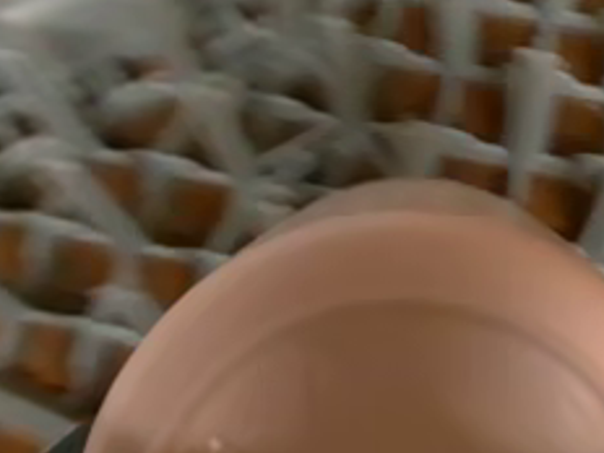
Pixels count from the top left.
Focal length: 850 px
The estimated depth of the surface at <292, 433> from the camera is 0.070 meters.
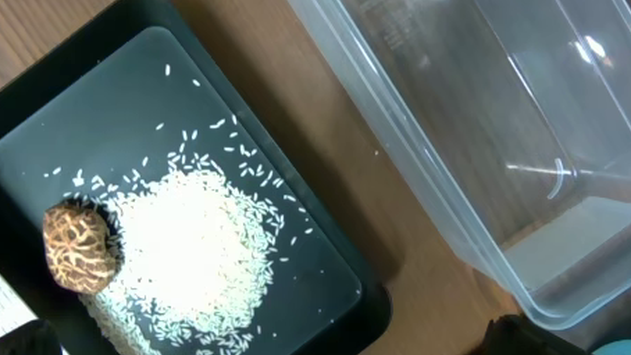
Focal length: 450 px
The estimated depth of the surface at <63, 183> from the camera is 0.300 meters.
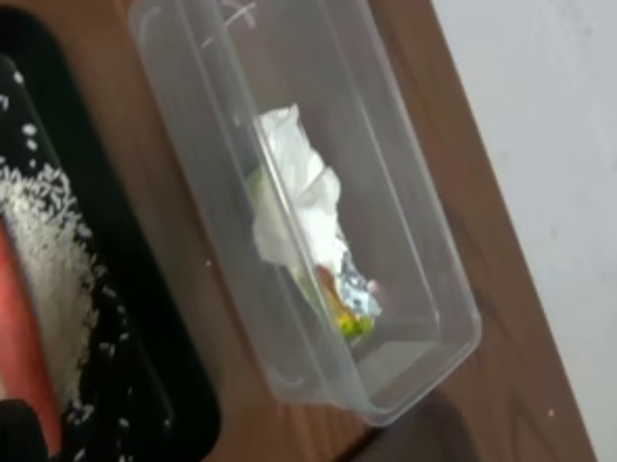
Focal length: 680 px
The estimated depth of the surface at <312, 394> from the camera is 0.438 meters.
